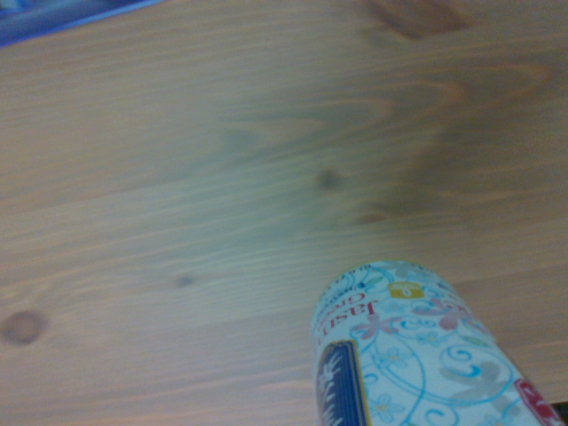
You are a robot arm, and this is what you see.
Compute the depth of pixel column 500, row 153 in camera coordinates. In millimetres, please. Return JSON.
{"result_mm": 294}
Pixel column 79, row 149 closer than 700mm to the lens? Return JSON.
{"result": true}
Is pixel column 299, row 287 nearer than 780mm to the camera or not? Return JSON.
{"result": true}
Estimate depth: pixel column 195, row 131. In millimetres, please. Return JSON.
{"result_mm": 306}
